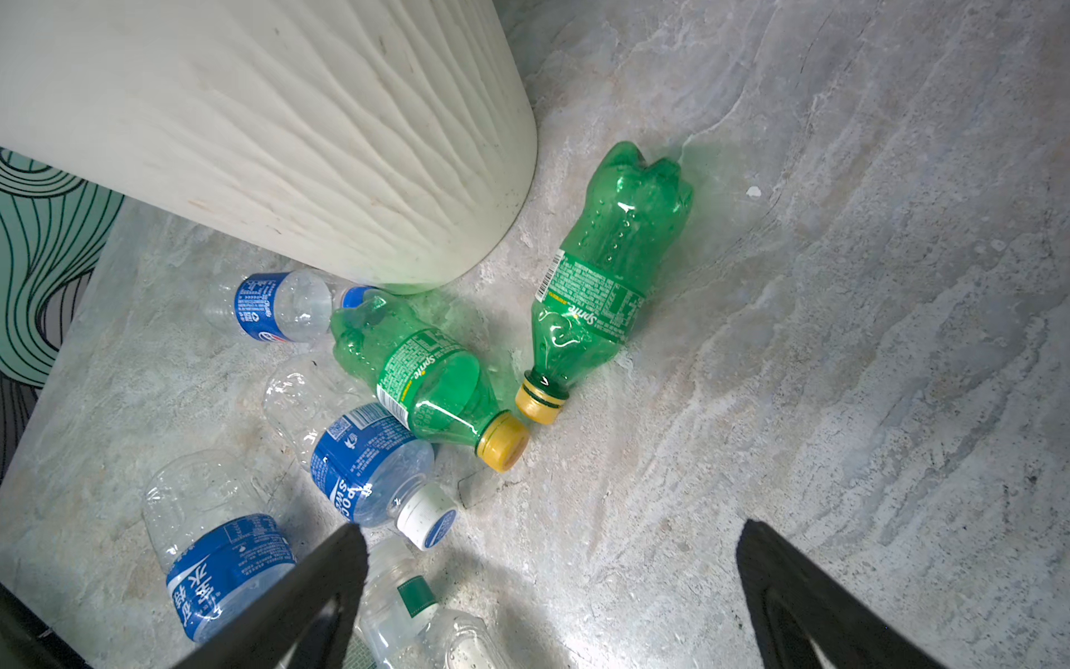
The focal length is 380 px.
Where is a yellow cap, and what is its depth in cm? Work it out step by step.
Location: (503, 442)
Endpoints: (486, 462), (520, 422)
Size in pixels = √((520 − 486)² + (462 − 422)²) = 52 px
Physical size ≈ 2.9 cm
Depth = focal length × physical size / size in pixels = 380 × 2.9 / 52 = 21.2 cm
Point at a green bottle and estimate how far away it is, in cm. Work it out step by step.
Location: (596, 282)
Endpoints: (551, 266), (639, 308)
Size in pixels = √((639 − 551)² + (308 − 266)²) = 98 px
Physical size ≈ 5.5 cm
Depth = focal length × physical size / size in pixels = 380 × 5.5 / 98 = 21.3 cm
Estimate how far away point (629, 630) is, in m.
0.213
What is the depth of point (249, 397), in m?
0.356
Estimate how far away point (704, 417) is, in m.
0.226
